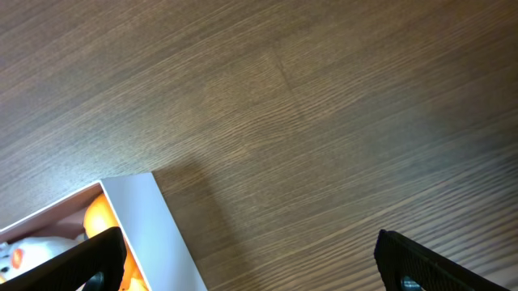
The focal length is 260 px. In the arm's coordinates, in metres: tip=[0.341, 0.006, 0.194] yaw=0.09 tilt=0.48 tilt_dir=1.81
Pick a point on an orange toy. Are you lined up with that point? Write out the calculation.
Orange toy: pixel (99, 217)
Where the gripper would land: (271, 183)
Error right in the image ≈ -0.164 m
Error up in the image ≈ -0.030 m
Image right, in the arm's axes = (cos(yaw), sin(yaw)) = (cos(0.09), sin(0.09)) = (0.996, 0.090)
Image up, in the arm's axes = (-sin(yaw), cos(yaw)) = (-0.090, 0.996)
Move = error right × image right + error up × image up = -0.164 × (0.996, 0.090) + (-0.030) × (-0.090, 0.996) = (-0.161, -0.045) m
Goal = tip + move = (0.341, 0.006) + (-0.161, -0.045) = (0.180, -0.039) m
Length of the move = √((-0.161)² + (-0.045)²) = 0.167 m
Lined up (within 0.02 m)? 0.167 ≥ 0.02, so no
